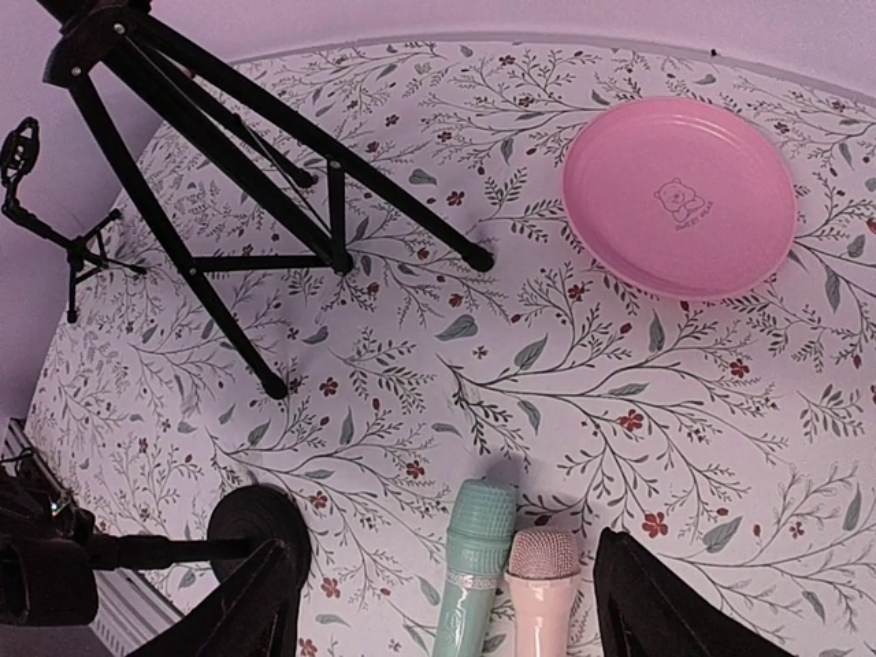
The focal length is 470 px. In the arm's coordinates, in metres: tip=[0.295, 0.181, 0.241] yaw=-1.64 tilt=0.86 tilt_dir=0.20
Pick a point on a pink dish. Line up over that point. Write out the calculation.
Pink dish: pixel (679, 199)
Going straight down, the gripper lands at: (546, 516)
Gap right in the picture ~ 0.137 m
Gap up in the picture ~ 0.232 m
Picture right, in the arm's axes = (cos(yaw), sin(yaw)) = (cos(-1.64), sin(-1.64)) = (-0.069, -0.998)
Picture up, in the arm's axes = (-sin(yaw), cos(yaw)) = (0.998, -0.069)
Move = gap right * picture right + gap up * picture up = 0.137 * (-0.069, -0.998) + 0.232 * (0.998, -0.069) = (0.222, -0.153) m
Goal = tip + move = (0.295, 0.181) + (0.222, -0.153) = (0.517, 0.028) m
Length of the move = sqrt(0.222**2 + (-0.153)**2) = 0.270 m
Lined up already (within 0.02 m)? 0.270 >= 0.02, so no
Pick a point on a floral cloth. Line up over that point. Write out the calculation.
Floral cloth: pixel (698, 427)
Going straight down, the gripper lands at: (546, 516)
Gap right in the picture ~ 0.114 m
Gap up in the picture ~ 0.050 m
Picture right, in the arm's axes = (cos(yaw), sin(yaw)) = (cos(-1.64), sin(-1.64)) = (-0.069, -0.998)
Picture up, in the arm's axes = (-sin(yaw), cos(yaw)) = (0.998, -0.069)
Move = gap right * picture right + gap up * picture up = 0.114 * (-0.069, -0.998) + 0.050 * (0.998, -0.069) = (0.042, -0.117) m
Goal = tip + move = (0.295, 0.181) + (0.042, -0.117) = (0.337, 0.064) m
Length of the move = sqrt(0.042**2 + (-0.117)**2) = 0.124 m
Lined up already (within 0.02 m)? 0.124 >= 0.02, so no
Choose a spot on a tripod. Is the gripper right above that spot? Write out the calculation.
Tripod: pixel (114, 33)
Going straight down, the gripper lands at: (546, 516)
Gap right in the picture ~ -0.140 m
Gap up in the picture ~ 0.205 m
Picture right, in the arm's axes = (cos(yaw), sin(yaw)) = (cos(-1.64), sin(-1.64)) = (-0.069, -0.998)
Picture up, in the arm's axes = (-sin(yaw), cos(yaw)) = (0.998, -0.069)
Move = gap right * picture right + gap up * picture up = -0.140 * (-0.069, -0.998) + 0.205 * (0.998, -0.069) = (0.214, 0.126) m
Goal = tip + move = (0.295, 0.181) + (0.214, 0.126) = (0.509, 0.307) m
Length of the move = sqrt(0.214**2 + 0.126**2) = 0.248 m
Lined up (within 0.02 m)? 0.248 >= 0.02, so no
